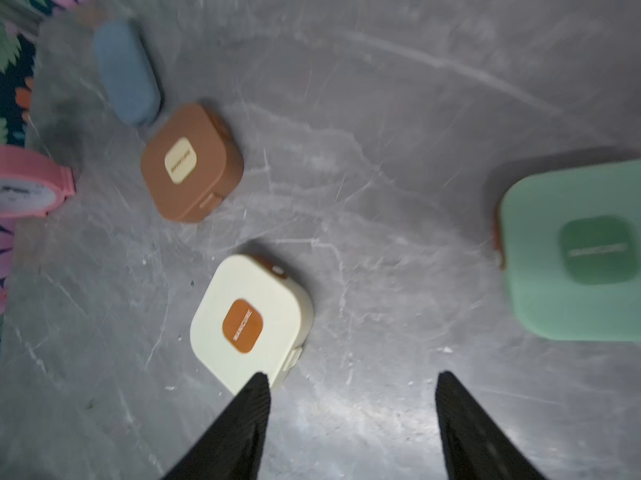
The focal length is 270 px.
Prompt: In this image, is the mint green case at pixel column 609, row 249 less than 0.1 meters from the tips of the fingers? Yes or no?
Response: no

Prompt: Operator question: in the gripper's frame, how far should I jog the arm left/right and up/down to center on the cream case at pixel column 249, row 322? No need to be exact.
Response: left by 8 centimeters, then down by 9 centimeters

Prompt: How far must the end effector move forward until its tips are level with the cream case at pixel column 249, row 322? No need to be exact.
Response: 13 centimeters

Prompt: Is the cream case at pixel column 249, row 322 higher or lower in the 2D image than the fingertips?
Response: higher

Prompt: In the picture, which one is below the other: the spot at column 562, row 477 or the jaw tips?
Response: the spot at column 562, row 477

